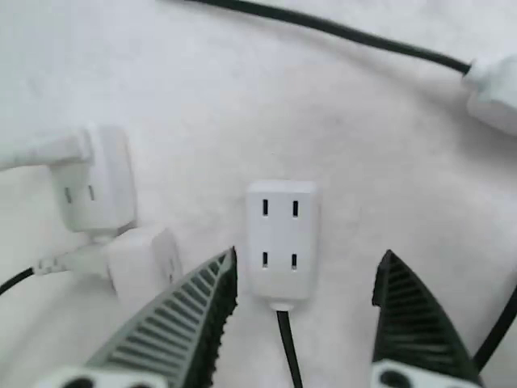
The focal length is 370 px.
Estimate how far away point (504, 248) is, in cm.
13.7
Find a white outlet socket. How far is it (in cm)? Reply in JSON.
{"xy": [282, 239], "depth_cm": 13.9}
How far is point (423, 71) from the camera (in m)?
0.127
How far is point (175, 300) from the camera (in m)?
0.101
